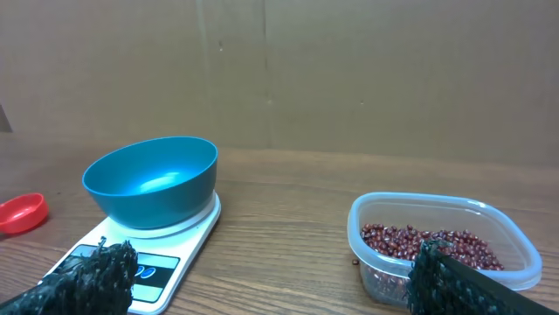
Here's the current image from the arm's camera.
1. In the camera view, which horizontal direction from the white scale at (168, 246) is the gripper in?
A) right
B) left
A
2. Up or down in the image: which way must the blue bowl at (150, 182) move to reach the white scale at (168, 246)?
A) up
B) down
B
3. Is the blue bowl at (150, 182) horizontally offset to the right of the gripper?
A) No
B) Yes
A
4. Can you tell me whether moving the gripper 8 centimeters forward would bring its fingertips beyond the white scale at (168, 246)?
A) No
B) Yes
A
